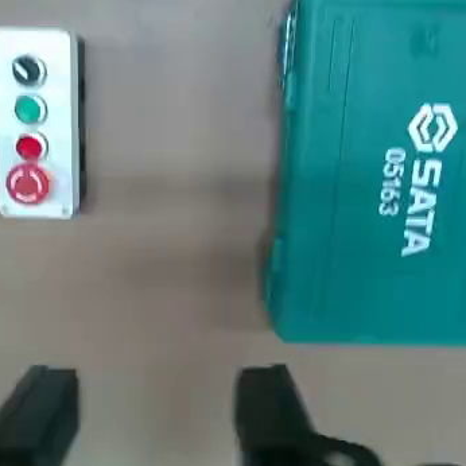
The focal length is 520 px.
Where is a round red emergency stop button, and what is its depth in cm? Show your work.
Pixel: (28, 186)
Opposite edges: (6, 183), (49, 183)
Size in pixels = 49 − 6 = 43 px
Real size ≈ 3.9 cm
Depth = focal length × real size ÷ size in pixels = 520 × 3.9 ÷ 43 = 47.2 cm
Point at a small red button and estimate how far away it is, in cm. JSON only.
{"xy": [31, 147], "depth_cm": 46.7}
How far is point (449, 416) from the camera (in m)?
0.634
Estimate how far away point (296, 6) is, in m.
0.462
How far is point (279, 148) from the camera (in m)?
0.543
